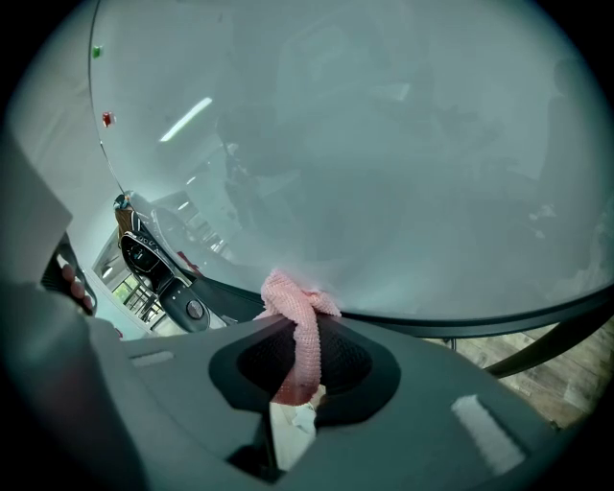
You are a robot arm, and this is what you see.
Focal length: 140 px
The depth of the point at column 319, row 319 is 10 cm.
Comparing how far the pink cloth located at column 293, row 302 and the point at column 249, row 335 are from the camera, the nearer is the point at column 249, row 335.
Between the point at column 325, row 311 and the point at column 271, row 348, the one closer to the camera is the point at column 271, row 348.
The estimated distance from the point at column 319, row 319 to the pink cloth located at column 293, row 302 is 2 cm.
